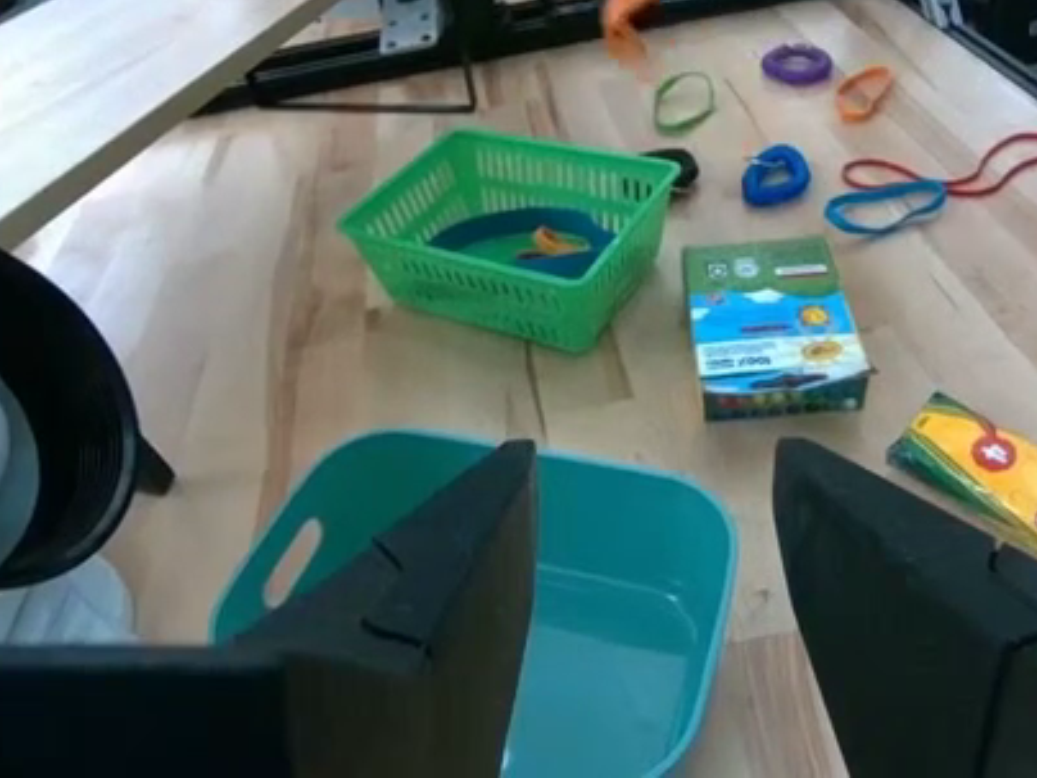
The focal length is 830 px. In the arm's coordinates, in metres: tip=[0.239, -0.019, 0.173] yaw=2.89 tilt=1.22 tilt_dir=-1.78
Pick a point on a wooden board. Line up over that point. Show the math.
Wooden board: at (16, 119)
Where the gripper would land: below the image
Offset right in the image ~ -0.272 m
Offset up in the image ~ 0.269 m
Image right, in the arm's axes = (cos(yaw), sin(yaw)) = (cos(2.89), sin(2.89)) = (-0.969, 0.249)
Image up, in the arm's axes = (-sin(yaw), cos(yaw)) = (-0.249, -0.969)
Move = offset right * image right + offset up * image up = -0.272 * (-0.969, 0.249) + 0.269 * (-0.249, -0.969) = (0.197, -0.328) m
New position = tip + move = (0.239, -0.019) + (0.197, -0.328) = (0.436, -0.347) m
Distance to move = sqrt(0.197**2 + (-0.328)**2) = 0.383 m
Already lined up (within 0.02 m)? 0.383 >= 0.02, so no
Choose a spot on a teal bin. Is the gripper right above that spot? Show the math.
Teal bin: at (637, 537)
Where the gripper would land: below the image
Offset right in the image ~ -0.013 m
Offset up in the image ~ 0.103 m
Image right, in the arm's axes = (cos(yaw), sin(yaw)) = (cos(2.89), sin(2.89)) = (-0.969, 0.249)
Image up, in the arm's axes = (-sin(yaw), cos(yaw)) = (-0.249, -0.969)
Move = offset right * image right + offset up * image up = -0.013 * (-0.969, 0.249) + 0.103 * (-0.249, -0.969) = (-0.013, -0.103) m
New position = tip + move = (0.239, -0.019) + (-0.013, -0.103) = (0.226, -0.122) m
Distance to move = sqrt((-0.013)**2 + (-0.103)**2) = 0.104 m
Lined up (within 0.02 m)? 0.104 >= 0.02, so no
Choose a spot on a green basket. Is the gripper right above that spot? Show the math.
Green basket: at (483, 173)
Where the gripper would land: below the image
Offset right in the image ~ -0.093 m
Offset up in the image ~ 0.370 m
Image right, in the arm's axes = (cos(yaw), sin(yaw)) = (cos(2.89), sin(2.89)) = (-0.969, 0.249)
Image up, in the arm's axes = (-sin(yaw), cos(yaw)) = (-0.249, -0.969)
Move = offset right * image right + offset up * image up = -0.093 * (-0.969, 0.249) + 0.370 * (-0.249, -0.969) = (-0.002, -0.382) m
New position = tip + move = (0.239, -0.019) + (-0.002, -0.382) = (0.237, -0.401) m
Distance to move = sqrt((-0.002)**2 + (-0.382)**2) = 0.382 m
Lined up (within 0.02 m)? 0.382 >= 0.02, so no
